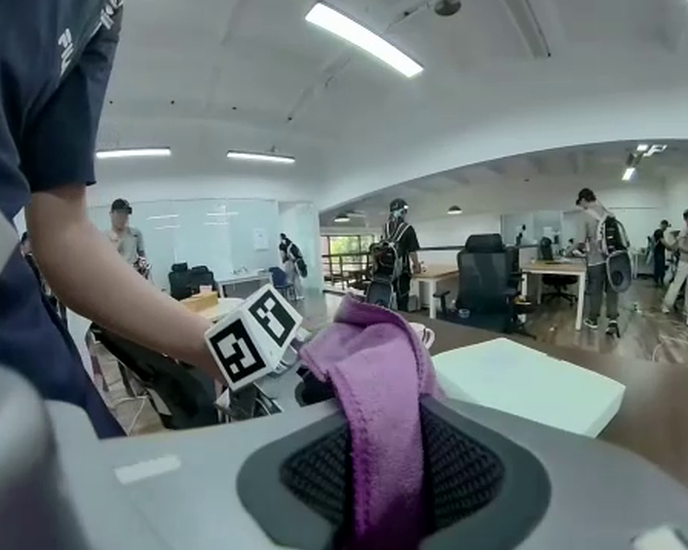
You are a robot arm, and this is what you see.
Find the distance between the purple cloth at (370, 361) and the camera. Roughly 0.08m.
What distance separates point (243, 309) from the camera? Roughly 0.22m.
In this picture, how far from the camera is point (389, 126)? Roughly 3.76m.
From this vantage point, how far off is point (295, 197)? Roughly 5.67m.
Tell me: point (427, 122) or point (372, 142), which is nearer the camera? Point (427, 122).
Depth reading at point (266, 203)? Roughly 5.38m.
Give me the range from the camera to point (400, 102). Roughly 3.44m.
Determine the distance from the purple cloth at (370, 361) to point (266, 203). Roughly 5.85m.
